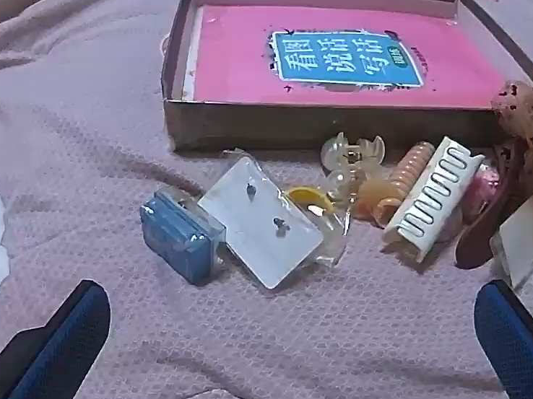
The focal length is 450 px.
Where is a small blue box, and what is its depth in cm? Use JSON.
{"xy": [179, 230], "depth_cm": 21.6}
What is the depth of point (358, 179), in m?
0.267
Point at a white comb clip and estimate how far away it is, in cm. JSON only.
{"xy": [440, 188], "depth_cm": 24.0}
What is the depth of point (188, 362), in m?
0.188
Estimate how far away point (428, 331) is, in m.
0.210
